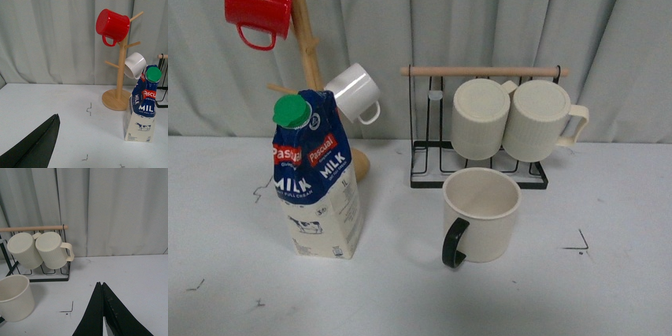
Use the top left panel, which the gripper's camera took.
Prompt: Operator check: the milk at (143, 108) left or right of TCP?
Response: right

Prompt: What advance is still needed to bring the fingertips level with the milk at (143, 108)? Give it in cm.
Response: 16.0 centimetres

